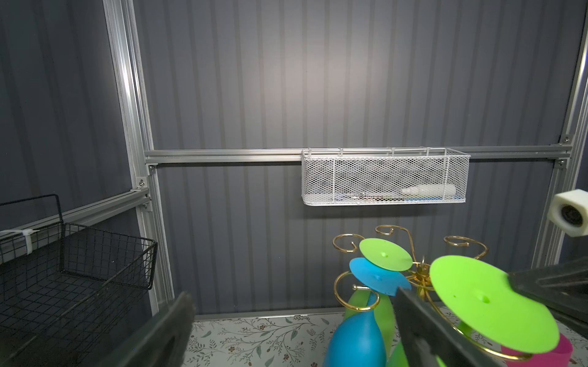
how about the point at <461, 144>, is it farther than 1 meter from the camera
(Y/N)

N

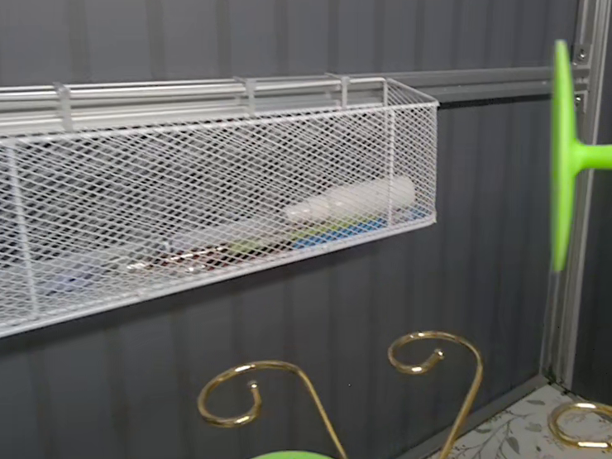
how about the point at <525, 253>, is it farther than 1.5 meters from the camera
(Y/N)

N

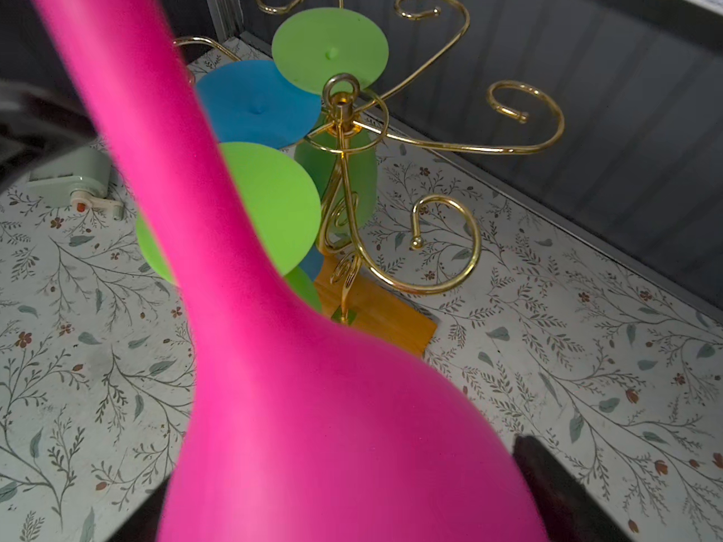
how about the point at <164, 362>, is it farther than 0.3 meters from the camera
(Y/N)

Y

